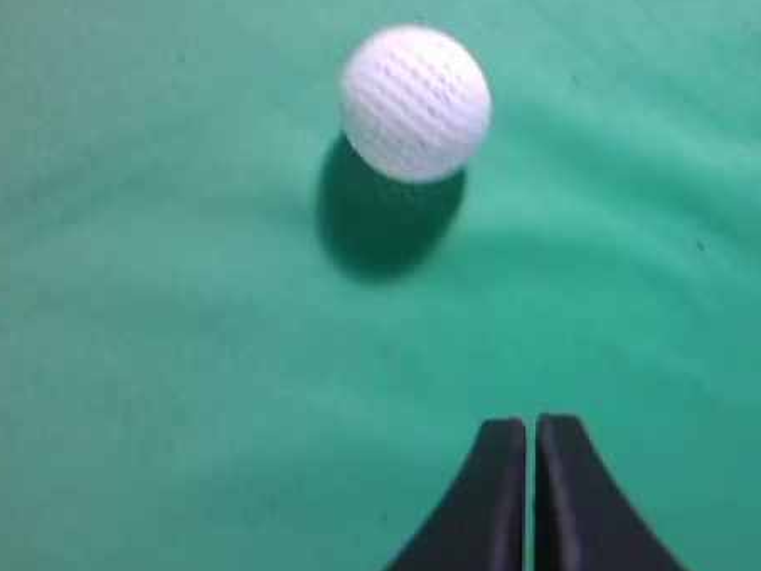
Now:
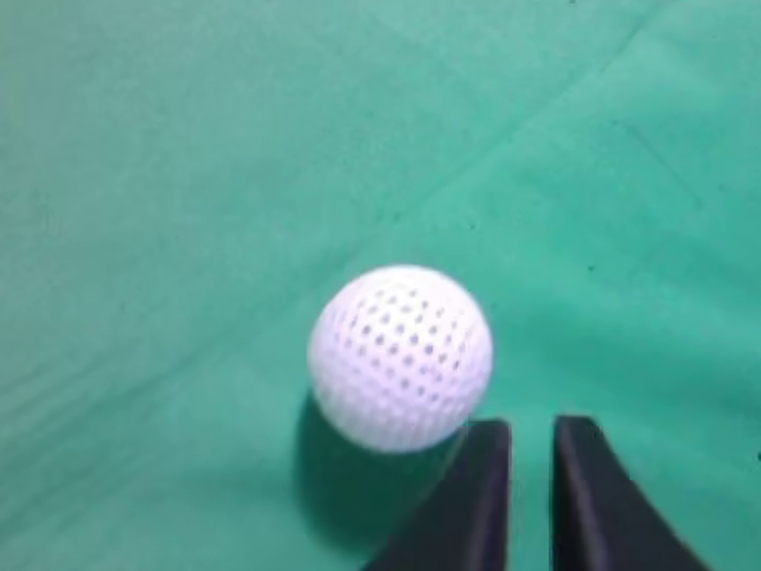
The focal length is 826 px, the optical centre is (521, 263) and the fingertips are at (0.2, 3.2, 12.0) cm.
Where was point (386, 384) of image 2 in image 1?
[402, 117]
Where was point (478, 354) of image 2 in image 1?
[479, 103]
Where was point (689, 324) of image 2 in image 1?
[652, 135]
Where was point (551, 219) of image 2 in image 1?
[545, 35]
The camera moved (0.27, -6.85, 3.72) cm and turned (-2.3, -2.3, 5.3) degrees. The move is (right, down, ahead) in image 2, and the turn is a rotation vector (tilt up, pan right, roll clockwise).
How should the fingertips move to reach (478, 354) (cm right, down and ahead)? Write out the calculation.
Match in image 1: (479, 103)
Lens distortion: small
Corrected for the turn = (479, 103) rotated by (2.3, 2.3, -5.3) degrees = (496, 72)
Disparity in y = 72 - 354 = -282 px
Pixels from centre = 72 - 263 = -191 px
Depth = (focal length * move down - pixels from centre * move ahead) / disparity = (826 * (-6.85) - (-191) * 3.72) / (-282) = (-5658.1 - (-710.52)) / (-282) = -4947.58 / (-282) = 17.5 cm
Right of the camera = (x - centre x) * depth / focal length = (478 - 521) * 17.5 / 826 = -0.9 cm
Down from the camera = (y - centre y) * depth / focal length = (354 - 263) * 17.5 / 826 = 1.9 cm
From the fingertips = (right, down, depth) - fingertips = (-0.9, 1.9, 17.5) - (0.2, 3.2, 12.0) = (-1.1, -1.3, 5.5) cm
Between the fingers? no
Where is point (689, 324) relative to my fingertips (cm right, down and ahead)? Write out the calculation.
Match in image 1: (652, 135)
Lens distortion: small
Corrected for the turn = (652, 135) rotated by (2.3, 2.3, -5.3) degrees = (673, 87)
Disparity in y = 87 - 324 = -237 px
Pixels from centre = 87 - 263 = -176 px
Depth = (focal length * move down - pixels from centre * move ahead) / disparity = (826 * (-6.85) - (-176) * 3.72) / (-237) = (-5658.1 - (-654.72)) / (-237) = -5003.38 / (-237) = 21.1 cm
Right of the camera = (x - centre x) * depth / focal length = (689 - 521) * 21.1 / 826 = 4.3 cm
Down from the camera = (y - centre y) * depth / focal length = (324 - 263) * 21.1 / 826 = 1.6 cm
From the fingertips = (right, down, depth) - fingertips = (4.3, 1.6, 21.1) - (0.2, 3.2, 12.0) = (4.1, -1.6, 9.1) cm
Between the fingers? no
